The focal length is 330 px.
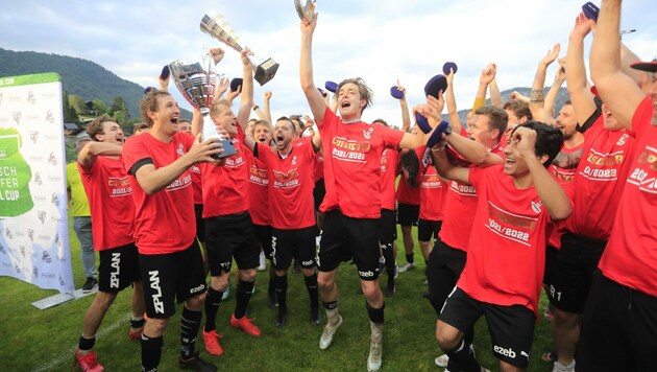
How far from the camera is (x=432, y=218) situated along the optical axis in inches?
220

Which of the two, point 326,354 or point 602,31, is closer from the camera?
point 602,31

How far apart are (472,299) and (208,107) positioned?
9.77 feet

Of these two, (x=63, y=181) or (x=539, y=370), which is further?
(x=63, y=181)

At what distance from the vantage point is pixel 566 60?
9.08ft

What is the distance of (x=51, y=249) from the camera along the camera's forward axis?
582cm

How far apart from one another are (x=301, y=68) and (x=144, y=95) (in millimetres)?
1577

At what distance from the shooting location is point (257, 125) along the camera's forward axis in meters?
5.59

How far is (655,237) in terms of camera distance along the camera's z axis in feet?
6.03

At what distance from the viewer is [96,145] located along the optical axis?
3.50m

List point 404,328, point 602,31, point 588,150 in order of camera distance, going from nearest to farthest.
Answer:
point 602,31 < point 588,150 < point 404,328

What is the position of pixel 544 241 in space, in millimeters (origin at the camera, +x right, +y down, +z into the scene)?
(1653, 426, 2553)

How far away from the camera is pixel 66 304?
570cm

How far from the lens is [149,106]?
327cm

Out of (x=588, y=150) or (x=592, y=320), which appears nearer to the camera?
(x=592, y=320)

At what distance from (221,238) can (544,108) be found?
433 centimetres

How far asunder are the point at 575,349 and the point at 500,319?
52.7 inches

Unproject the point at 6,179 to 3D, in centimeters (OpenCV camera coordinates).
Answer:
(-587, -12, 610)

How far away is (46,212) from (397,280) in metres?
6.37

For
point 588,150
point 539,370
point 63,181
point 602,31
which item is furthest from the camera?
point 63,181

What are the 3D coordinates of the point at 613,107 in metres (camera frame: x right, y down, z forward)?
(1.81, -0.50, 2.12)

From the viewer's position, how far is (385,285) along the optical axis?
6035 mm

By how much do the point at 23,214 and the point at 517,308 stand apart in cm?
785
